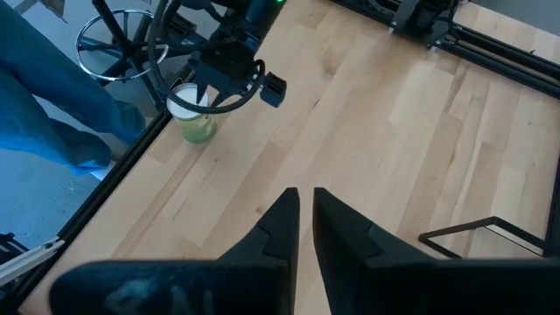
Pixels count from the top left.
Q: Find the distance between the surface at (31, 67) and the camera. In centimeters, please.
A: 82.6 centimeters
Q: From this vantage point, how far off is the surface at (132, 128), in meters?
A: 1.324 meters
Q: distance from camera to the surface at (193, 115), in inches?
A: 18.1 inches
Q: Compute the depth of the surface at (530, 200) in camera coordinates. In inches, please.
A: 20.9 inches
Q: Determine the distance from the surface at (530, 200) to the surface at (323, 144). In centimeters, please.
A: 40.4 centimeters
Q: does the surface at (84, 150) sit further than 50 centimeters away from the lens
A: yes
